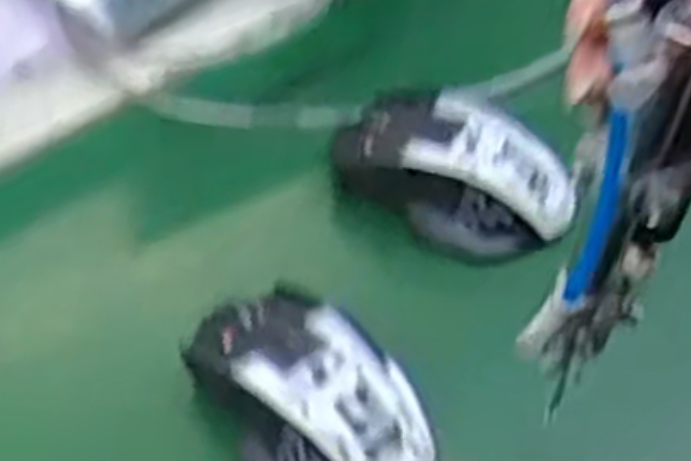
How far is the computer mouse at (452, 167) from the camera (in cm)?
59.6
